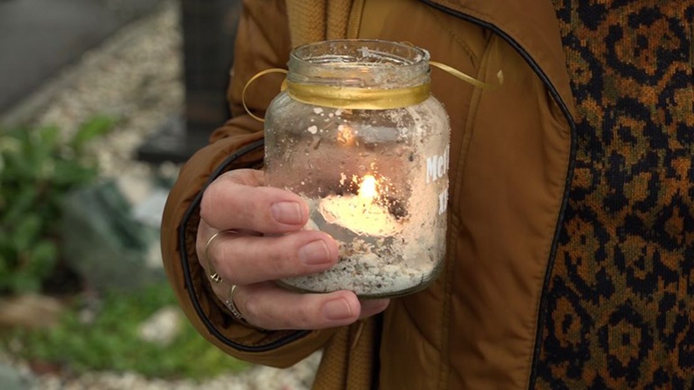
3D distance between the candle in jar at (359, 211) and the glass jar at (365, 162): 21 mm
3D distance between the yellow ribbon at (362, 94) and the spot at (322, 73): 19 mm
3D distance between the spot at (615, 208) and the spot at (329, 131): 139 mm
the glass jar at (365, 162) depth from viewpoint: 573 mm
